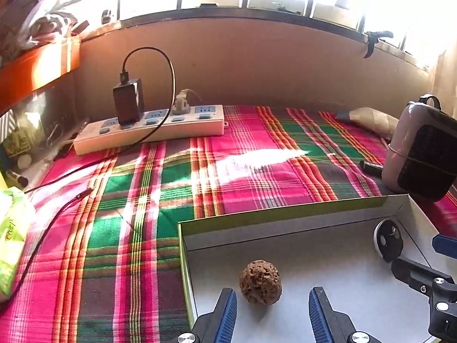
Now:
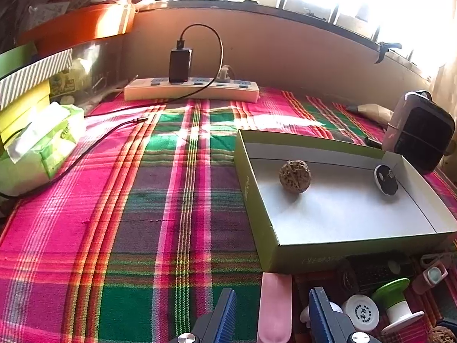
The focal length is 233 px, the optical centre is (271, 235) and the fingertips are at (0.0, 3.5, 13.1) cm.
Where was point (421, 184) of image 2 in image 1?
[432, 235]
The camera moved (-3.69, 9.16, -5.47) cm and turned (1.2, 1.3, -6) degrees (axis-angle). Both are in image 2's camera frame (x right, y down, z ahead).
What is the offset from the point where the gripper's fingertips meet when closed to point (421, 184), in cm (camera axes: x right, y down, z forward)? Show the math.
In image 1: (432, 235)
Lens distortion: too large to triangulate
Depth ≈ 26.4 cm
Right of the camera ≈ 20.3 cm
Down from the camera ≈ -6.9 cm
Offset = (right, down, depth) − fingertips = (20.3, -6.9, 26.4) − (0.0, 3.5, 13.1) = (20.3, -10.4, 13.3) cm
Would closing now pinch that exact spot? no
